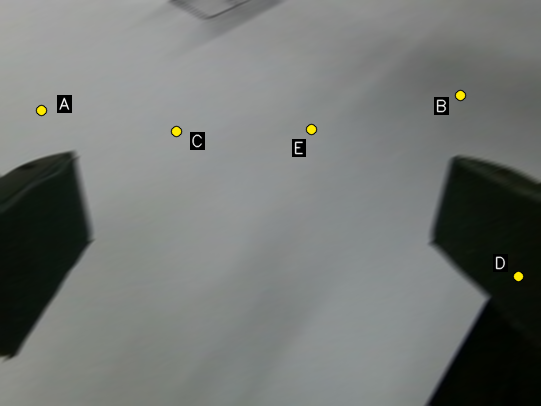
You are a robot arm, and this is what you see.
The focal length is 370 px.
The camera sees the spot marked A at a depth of 0.25 m.
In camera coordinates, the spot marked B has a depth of 0.32 m.
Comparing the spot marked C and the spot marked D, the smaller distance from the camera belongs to the spot marked D.
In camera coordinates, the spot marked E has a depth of 0.27 m.
